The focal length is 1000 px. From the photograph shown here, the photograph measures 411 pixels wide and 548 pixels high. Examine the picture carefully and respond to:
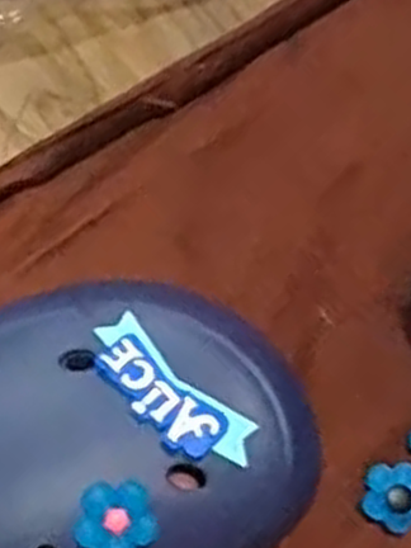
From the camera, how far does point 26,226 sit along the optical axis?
39.3cm

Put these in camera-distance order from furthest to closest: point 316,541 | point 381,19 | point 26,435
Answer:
point 381,19, point 316,541, point 26,435

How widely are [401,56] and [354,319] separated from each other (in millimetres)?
119

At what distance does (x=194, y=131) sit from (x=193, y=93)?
16 mm

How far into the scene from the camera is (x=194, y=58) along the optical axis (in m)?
0.42

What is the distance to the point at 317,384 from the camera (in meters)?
0.40

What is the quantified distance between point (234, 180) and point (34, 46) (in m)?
0.10

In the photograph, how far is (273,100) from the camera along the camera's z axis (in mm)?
423

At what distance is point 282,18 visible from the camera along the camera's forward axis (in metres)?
0.43

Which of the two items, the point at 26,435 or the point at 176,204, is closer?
the point at 26,435

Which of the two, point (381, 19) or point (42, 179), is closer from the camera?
point (42, 179)

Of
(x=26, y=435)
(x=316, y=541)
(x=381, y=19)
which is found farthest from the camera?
(x=381, y=19)

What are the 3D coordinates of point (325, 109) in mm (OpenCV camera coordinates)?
(50, -69, 425)

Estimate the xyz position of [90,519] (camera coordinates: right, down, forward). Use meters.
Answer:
(-0.034, 0.073, 0.299)

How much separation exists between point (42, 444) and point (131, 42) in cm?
18.9

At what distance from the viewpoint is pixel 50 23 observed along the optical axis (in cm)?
41.6

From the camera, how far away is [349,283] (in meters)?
0.41

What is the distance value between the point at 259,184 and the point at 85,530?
0.564 feet

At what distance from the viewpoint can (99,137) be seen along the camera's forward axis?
40.4cm

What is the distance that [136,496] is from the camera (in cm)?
30.5

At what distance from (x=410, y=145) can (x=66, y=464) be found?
205 mm

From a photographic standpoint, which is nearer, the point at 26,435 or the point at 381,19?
the point at 26,435

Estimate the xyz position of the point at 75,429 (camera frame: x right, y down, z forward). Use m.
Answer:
(-0.042, 0.050, 0.319)
